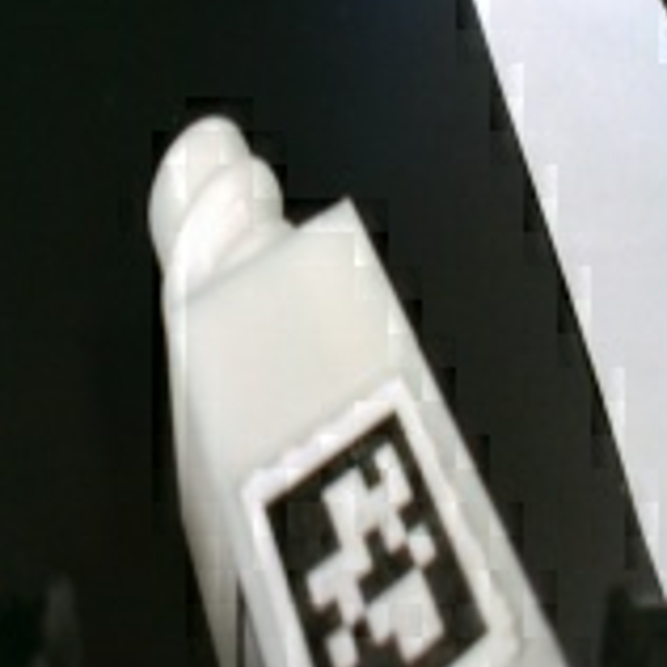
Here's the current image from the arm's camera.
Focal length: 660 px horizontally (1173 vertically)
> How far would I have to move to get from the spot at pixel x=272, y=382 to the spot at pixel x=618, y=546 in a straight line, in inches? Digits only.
2.7
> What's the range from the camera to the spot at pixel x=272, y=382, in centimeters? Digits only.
8.5
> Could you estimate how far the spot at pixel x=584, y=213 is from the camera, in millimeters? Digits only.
151
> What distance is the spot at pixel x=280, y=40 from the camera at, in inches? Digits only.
6.6
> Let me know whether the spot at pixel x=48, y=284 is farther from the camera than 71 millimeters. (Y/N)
Y
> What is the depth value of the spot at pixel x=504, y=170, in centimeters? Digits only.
15.4
